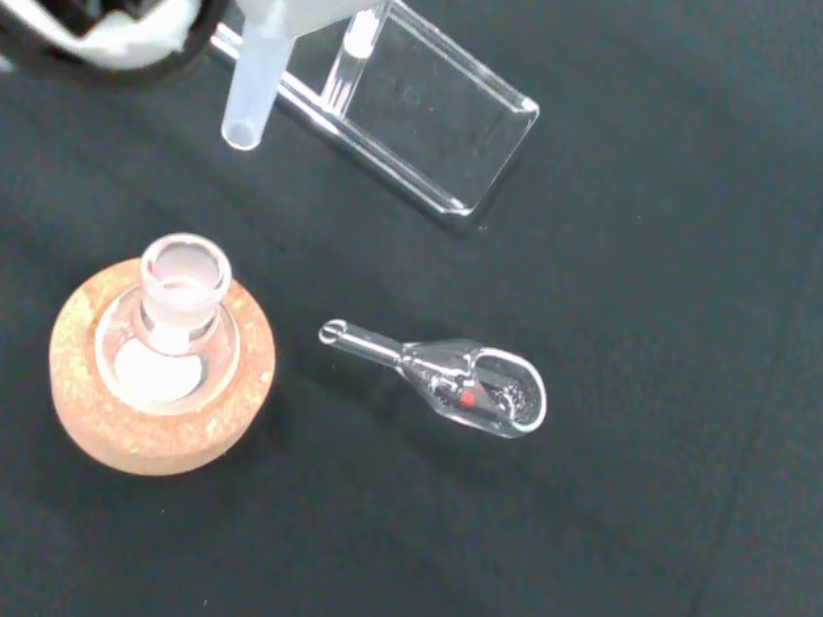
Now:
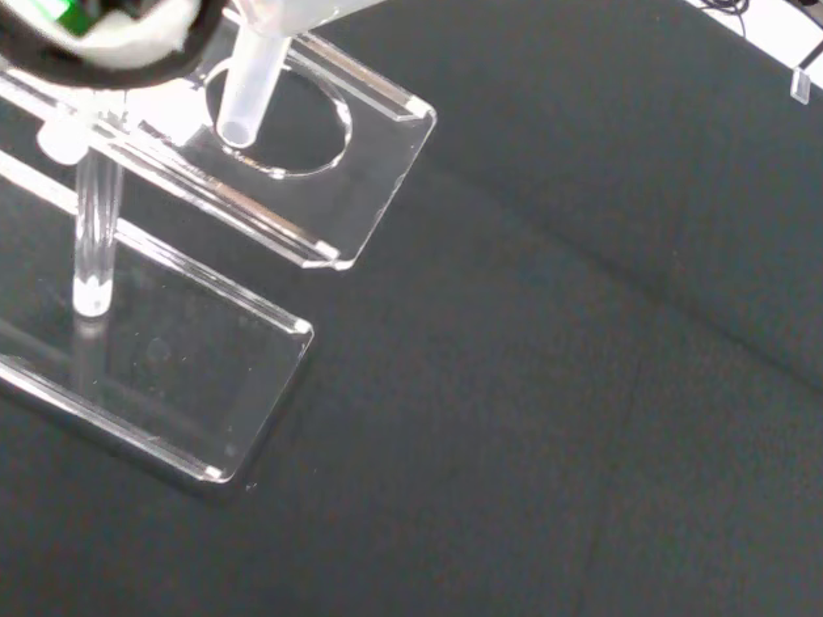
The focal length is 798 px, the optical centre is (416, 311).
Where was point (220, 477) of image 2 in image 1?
[463, 208]
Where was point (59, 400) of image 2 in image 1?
[328, 120]
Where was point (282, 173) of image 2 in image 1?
out of view
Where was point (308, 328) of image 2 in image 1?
[534, 107]
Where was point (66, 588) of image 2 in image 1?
[338, 266]
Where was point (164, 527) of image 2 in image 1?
[415, 239]
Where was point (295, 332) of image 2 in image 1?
[521, 110]
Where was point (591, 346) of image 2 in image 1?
[783, 179]
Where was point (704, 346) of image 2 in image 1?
out of view
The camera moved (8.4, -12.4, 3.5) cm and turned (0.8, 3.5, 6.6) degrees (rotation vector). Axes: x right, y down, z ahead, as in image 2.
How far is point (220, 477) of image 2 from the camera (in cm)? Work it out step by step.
Same point in image 1: (463, 208)
Lens distortion: small
With the camera's turn undone = (463, 208) rotated by (-0.8, -3.5, -6.6) degrees = (403, 218)
Disparity in y = 218 − 477 = -259 px
Pixels from centre = 218 − 311 = -93 px
Depth = (focal length × move down − pixels from centre × move ahead) ÷ disparity = (798 × (-12.4) − (-93) × 3.5) ÷ (-259) = (-9895.2 − (-325.5)) ÷ (-259) = -9569.7 ÷ (-259) = 36.9 cm
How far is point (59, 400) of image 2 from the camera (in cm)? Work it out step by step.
Same point in image 1: (328, 120)
Lens distortion: small
With the camera's turn undone = (328, 120) rotated by (-0.8, -3.5, -6.6) degrees = (258, 144)
Disparity in y = 144 − 400 = -256 px
Pixels from centre = 144 − 311 = -167 px
Depth = (focal length × move down − pixels from centre × move ahead) ÷ disparity = (798 × (-12.4) − (-167) × 3.5) ÷ (-256) = (-9895.2 − (-584.5)) ÷ (-256) = -9310.7 ÷ (-256) = 36.4 cm
